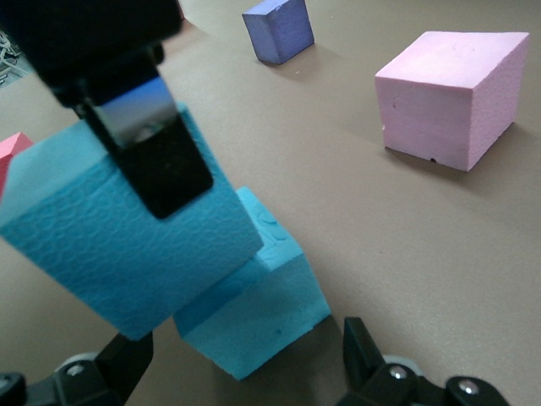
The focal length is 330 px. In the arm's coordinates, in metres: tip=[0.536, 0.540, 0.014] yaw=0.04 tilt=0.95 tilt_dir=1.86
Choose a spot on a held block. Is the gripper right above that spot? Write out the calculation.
Held block: pixel (128, 246)
Where the gripper would land: (251, 323)
Offset right in the image ~ -0.005 m
Offset up in the image ~ -0.014 m (as if seen from straight overhead; perspective puts the point's pixel above the landing spot)
Image right, in the arm's axes = (cos(yaw), sin(yaw)) = (cos(0.04), sin(0.04)) = (0.999, 0.040)
Image up, in the arm's axes = (-sin(yaw), cos(yaw)) = (-0.040, 0.999)
Move = offset right * image right + offset up * image up = -0.005 * (0.999, 0.040) + (-0.014) * (-0.040, 0.999) = (-0.004, -0.014) m
Target = tip + move = (0.536, 0.540) + (-0.004, -0.014) = (0.532, 0.526) m
Length of the move = sqrt((-0.004)**2 + (-0.014)**2) = 0.015 m
Lined up (within 0.02 m)? 0.015 < 0.02, so yes
